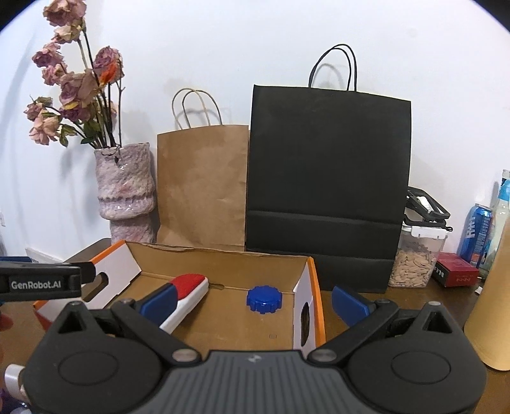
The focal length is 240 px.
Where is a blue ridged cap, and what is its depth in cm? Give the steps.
Position in the image: (263, 299)
Edge pixels: (246, 299), (282, 299)
Size in pixels = 282 − 246 = 36 px
Actual size ≈ 5.3 cm
Distance = focal length × actual size ÷ size in pixels = 240 × 5.3 ÷ 36 = 35.3 cm
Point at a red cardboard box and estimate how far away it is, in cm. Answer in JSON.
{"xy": [452, 270], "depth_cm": 34.3}
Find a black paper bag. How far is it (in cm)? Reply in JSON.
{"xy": [328, 155], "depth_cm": 32.9}
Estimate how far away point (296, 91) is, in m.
0.312
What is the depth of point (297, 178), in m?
0.348
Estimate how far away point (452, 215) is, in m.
0.411
